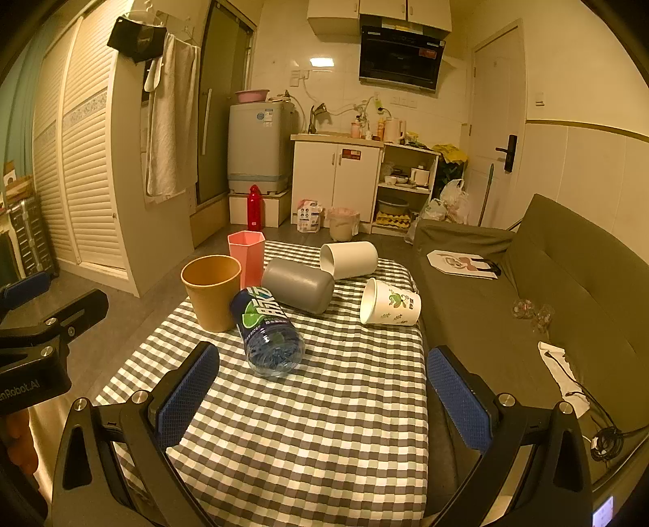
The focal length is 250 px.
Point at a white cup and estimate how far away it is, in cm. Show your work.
Position in the image: (384, 304)
Edge pixels: (389, 324), (391, 286)
Span in pixels = √((391 − 389)² + (324 − 286)²) = 38 px
True span ≈ 5.8 cm
Distance from the camera = focal length × true span / span in pixels = 250 × 5.8 / 38 = 38.2 cm
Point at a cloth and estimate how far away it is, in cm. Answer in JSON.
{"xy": [327, 443], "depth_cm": 21.2}
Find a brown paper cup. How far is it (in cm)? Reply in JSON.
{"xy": [222, 273], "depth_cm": 36.7}
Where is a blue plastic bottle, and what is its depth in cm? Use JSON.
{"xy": [273, 344], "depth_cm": 26.6}
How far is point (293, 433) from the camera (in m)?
0.220
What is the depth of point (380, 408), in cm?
25.2
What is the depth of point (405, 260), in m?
1.720
